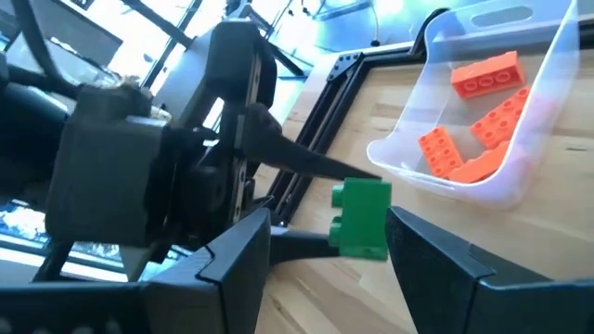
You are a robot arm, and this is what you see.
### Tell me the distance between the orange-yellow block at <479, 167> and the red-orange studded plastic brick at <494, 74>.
Estimated: 12.2 centimeters.

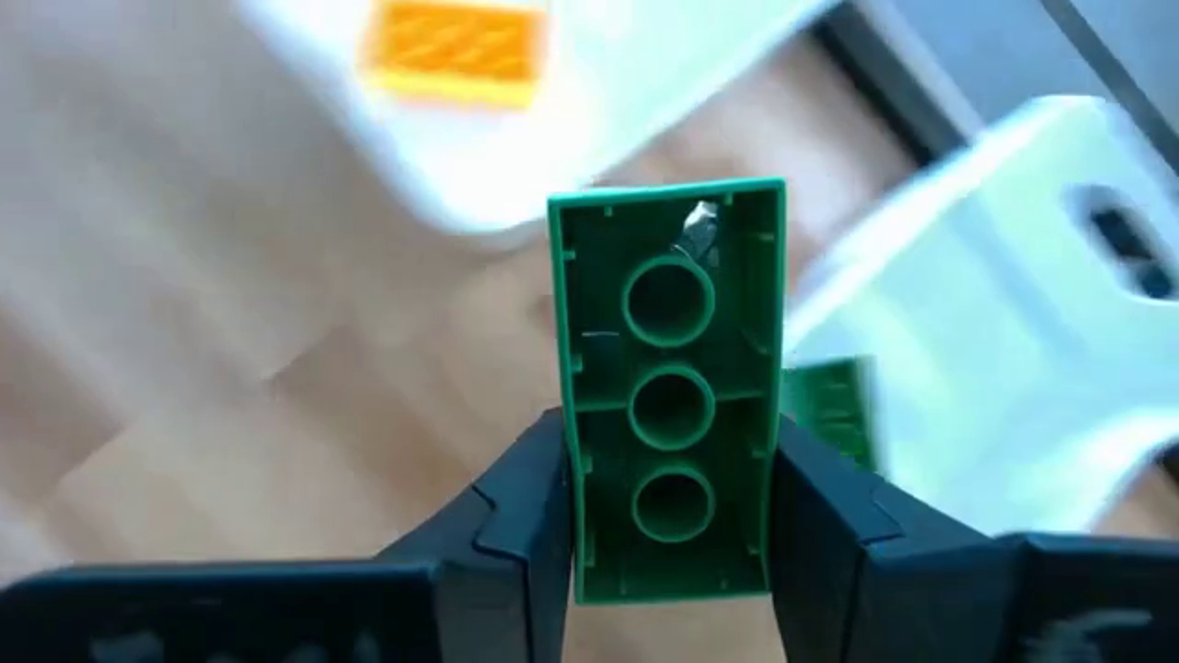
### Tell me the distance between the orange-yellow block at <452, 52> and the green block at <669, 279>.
Estimated: 17.9 centimeters.

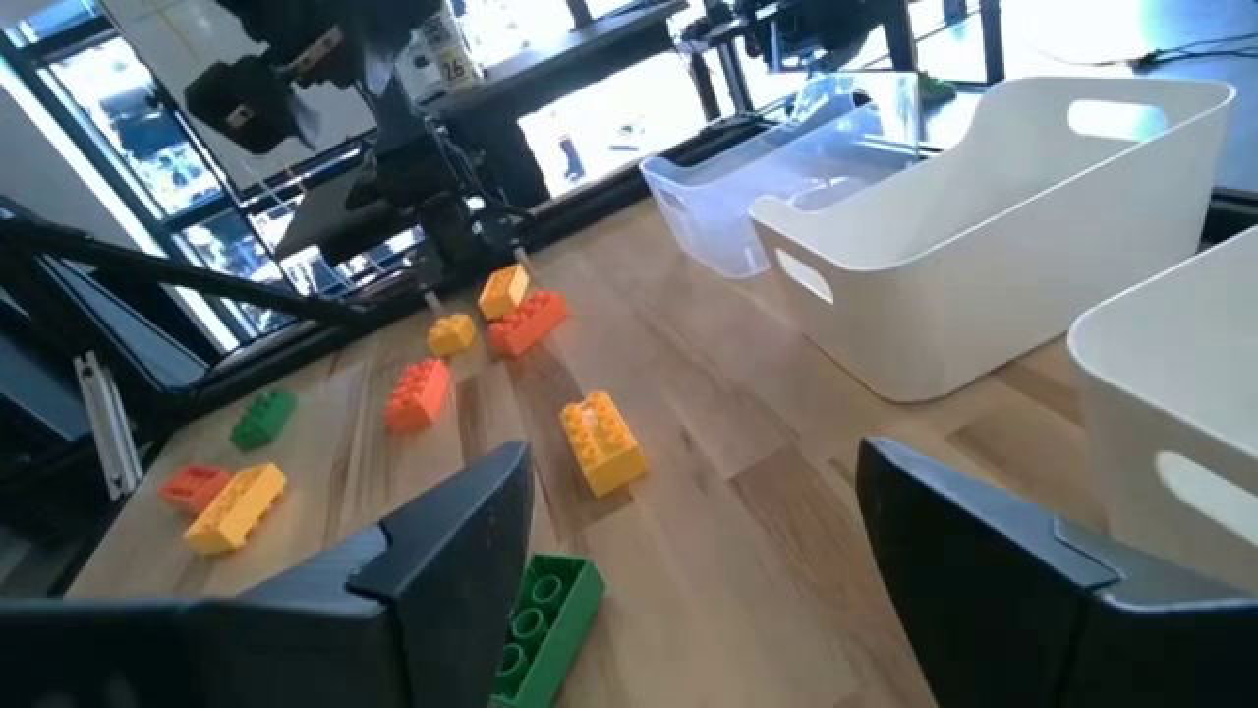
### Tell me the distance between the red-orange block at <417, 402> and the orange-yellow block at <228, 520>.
Estimated: 14.4 centimeters.

